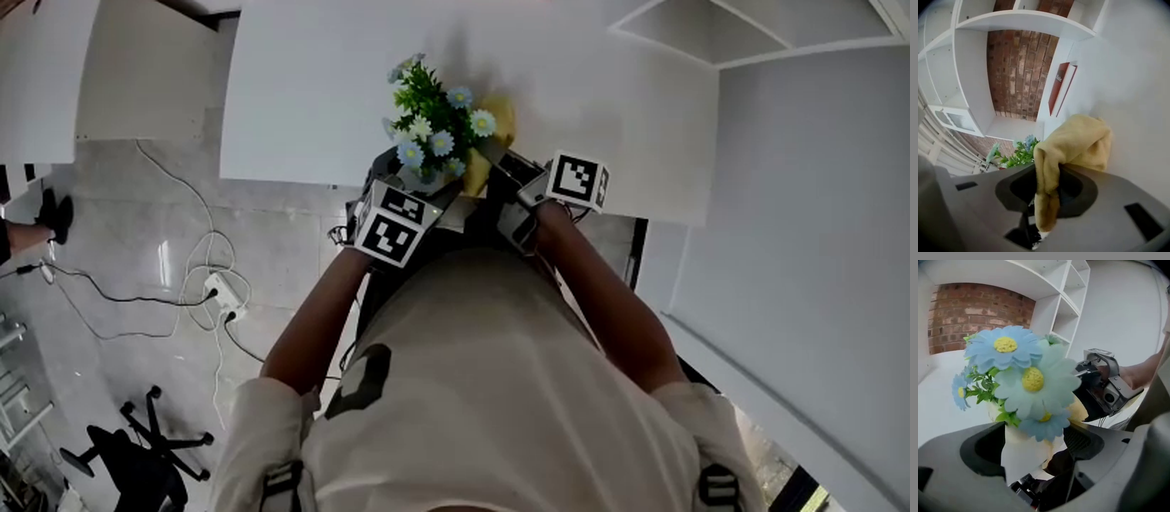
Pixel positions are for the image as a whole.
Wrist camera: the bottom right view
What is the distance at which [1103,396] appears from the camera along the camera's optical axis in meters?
0.12

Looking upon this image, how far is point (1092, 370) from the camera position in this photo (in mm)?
118

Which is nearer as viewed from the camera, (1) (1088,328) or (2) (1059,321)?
(2) (1059,321)

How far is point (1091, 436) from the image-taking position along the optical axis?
4.7 cm

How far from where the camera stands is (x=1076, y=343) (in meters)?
0.82

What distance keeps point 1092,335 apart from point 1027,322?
0.71m

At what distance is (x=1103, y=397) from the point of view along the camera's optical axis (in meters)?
0.12

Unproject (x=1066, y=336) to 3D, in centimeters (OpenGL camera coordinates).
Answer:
(20.6, 42.6, -56.8)

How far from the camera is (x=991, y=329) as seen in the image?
372 millimetres

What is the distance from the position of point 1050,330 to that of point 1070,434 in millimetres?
485

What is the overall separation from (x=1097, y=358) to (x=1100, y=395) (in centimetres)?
7.3

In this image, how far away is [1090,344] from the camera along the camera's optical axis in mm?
720

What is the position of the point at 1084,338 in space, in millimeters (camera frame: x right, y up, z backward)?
(491, 554, -734)

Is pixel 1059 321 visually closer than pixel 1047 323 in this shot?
No

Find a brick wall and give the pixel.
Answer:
[976,312]

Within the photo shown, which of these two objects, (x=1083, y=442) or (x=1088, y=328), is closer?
(x=1083, y=442)

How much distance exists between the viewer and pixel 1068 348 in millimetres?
597

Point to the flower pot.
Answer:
(1014, 433)

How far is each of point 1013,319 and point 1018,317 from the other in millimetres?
46
